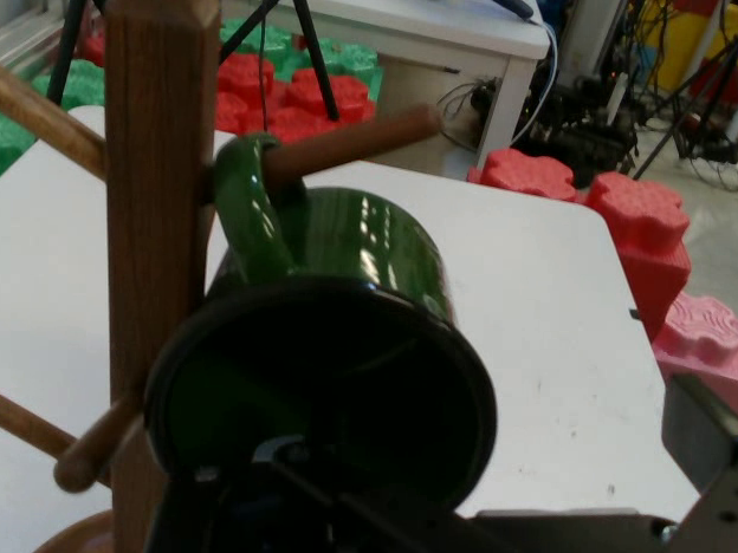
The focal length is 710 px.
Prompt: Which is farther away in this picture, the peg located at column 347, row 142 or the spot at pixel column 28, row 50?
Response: I think the spot at pixel column 28, row 50.

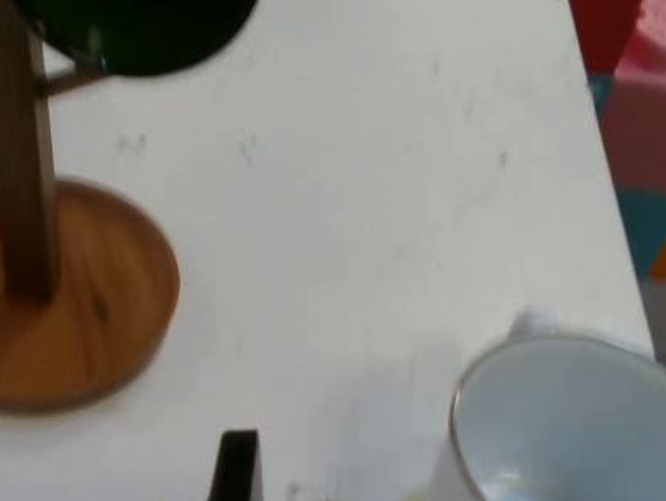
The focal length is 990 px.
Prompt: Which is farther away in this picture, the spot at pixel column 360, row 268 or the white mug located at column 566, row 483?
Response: I think the spot at pixel column 360, row 268.

